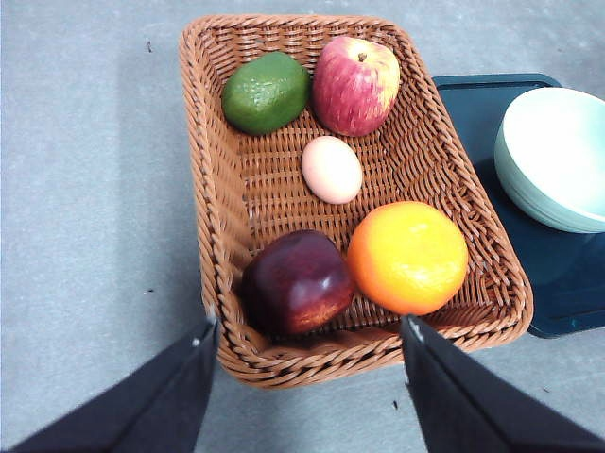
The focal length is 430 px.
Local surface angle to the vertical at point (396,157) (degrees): 28
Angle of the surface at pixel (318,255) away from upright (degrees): 81
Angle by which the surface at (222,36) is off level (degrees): 60
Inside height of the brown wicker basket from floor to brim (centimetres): 6
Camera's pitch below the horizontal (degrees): 59
